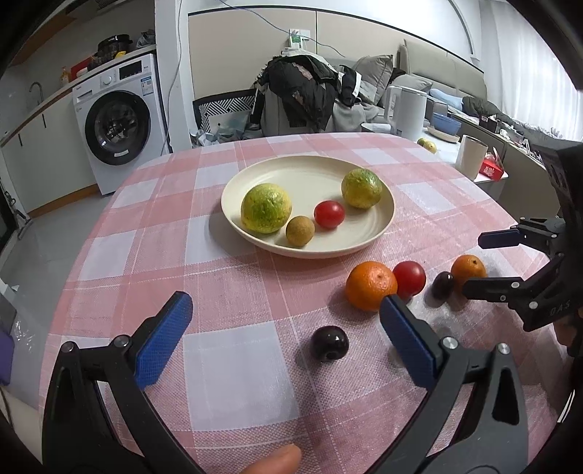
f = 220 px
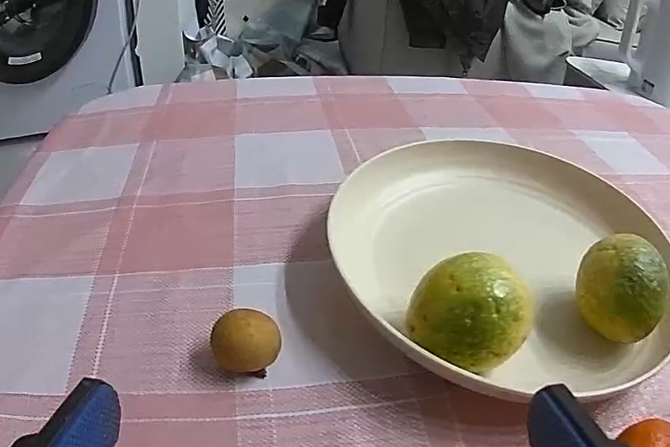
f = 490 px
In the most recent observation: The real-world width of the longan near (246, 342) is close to 1.1 inches.
